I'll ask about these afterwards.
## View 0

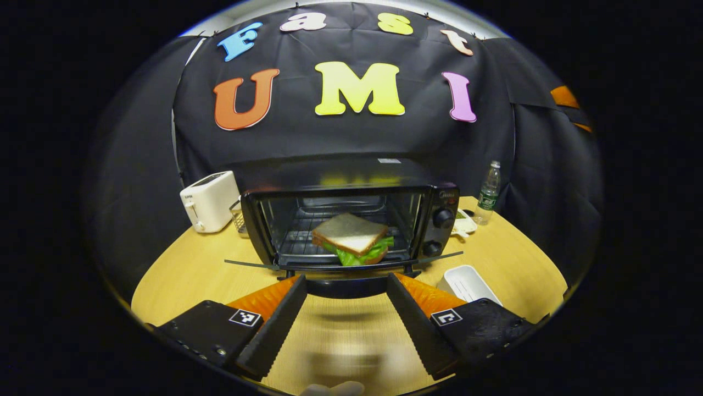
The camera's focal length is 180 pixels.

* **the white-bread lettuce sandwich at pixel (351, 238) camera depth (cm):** 27.8
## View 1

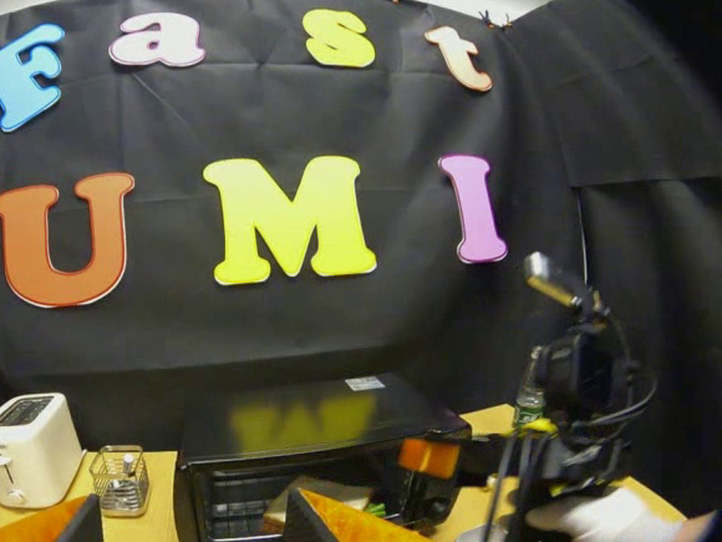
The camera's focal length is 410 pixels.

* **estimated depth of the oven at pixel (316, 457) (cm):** 33.6
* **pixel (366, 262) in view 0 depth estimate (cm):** 27.5
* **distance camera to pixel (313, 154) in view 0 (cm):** 57.2
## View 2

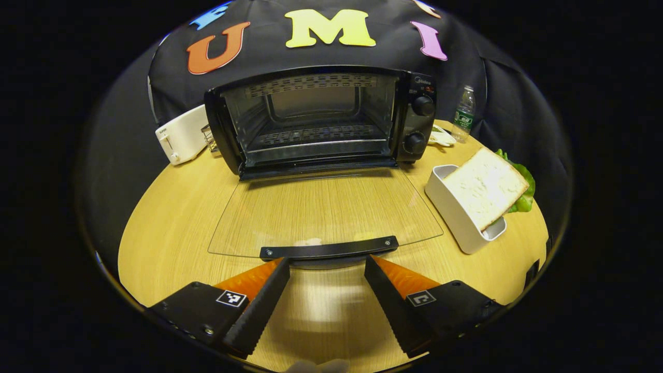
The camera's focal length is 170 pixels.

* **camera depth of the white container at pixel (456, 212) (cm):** 16.0
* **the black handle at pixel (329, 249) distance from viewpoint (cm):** 15.1
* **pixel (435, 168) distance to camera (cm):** 20.9
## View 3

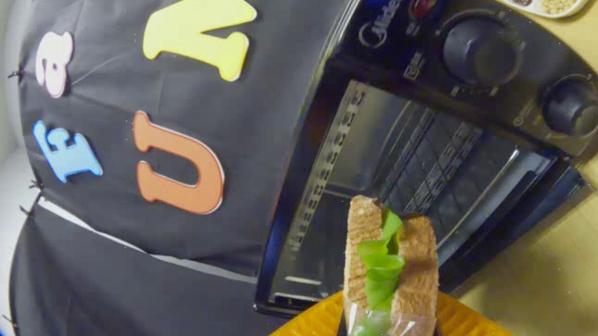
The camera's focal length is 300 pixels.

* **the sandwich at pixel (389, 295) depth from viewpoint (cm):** 9.9
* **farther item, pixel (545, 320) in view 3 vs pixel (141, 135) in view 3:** pixel (141, 135) in view 3
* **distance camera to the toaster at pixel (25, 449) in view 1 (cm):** 32.0
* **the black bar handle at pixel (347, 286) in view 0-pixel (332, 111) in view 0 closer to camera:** black bar handle at pixel (347, 286) in view 0
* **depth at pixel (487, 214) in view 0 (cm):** 39.4
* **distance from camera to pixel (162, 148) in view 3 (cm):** 76.2
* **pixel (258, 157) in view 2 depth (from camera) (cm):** 25.9
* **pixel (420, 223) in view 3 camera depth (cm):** 11.7
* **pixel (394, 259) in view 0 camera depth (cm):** 28.5
